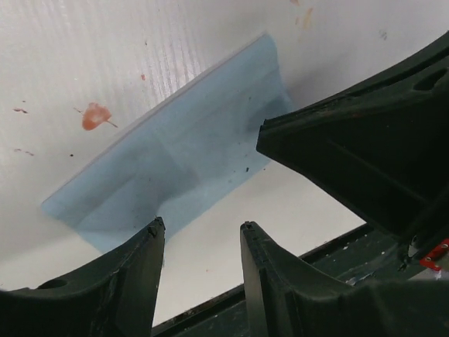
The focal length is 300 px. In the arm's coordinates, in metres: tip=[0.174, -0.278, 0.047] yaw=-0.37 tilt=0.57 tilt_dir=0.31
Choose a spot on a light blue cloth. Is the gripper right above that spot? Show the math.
Light blue cloth: pixel (192, 153)
Where the gripper would land: (181, 197)
Offset right in the picture: about 0.007 m
Offset up in the picture: about 0.025 m
Picture right, in the arm's axes = (cos(yaw), sin(yaw)) = (cos(-0.37), sin(-0.37)) = (0.932, -0.362)
Picture up, in the arm's axes = (-sin(yaw), cos(yaw)) = (0.362, 0.932)
Move = offset right * picture right + offset up * picture up = 0.007 * (0.932, -0.362) + 0.025 * (0.362, 0.932) = (0.016, 0.021) m
Target = tip + move = (0.174, -0.278) + (0.016, 0.021) = (0.190, -0.257) m
Distance to move = sqrt(0.016^2 + 0.021^2) = 0.026 m
Lined up (within 0.02 m)? 0.026 >= 0.02, so no
